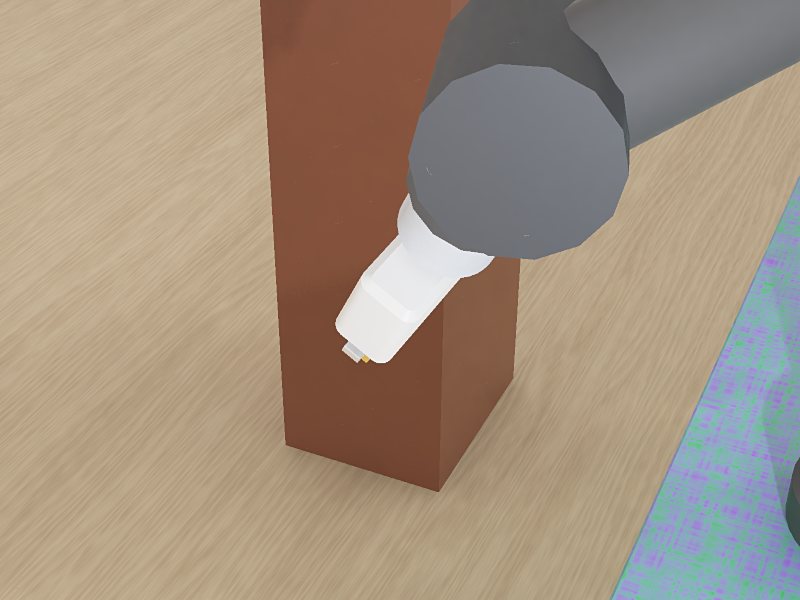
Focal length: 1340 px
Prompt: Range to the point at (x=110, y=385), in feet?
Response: 7.2 ft.

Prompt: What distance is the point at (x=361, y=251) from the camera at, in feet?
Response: 5.9 ft.

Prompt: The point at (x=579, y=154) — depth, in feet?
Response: 1.8 ft.

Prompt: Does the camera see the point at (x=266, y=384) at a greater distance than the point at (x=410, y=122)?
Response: Yep.

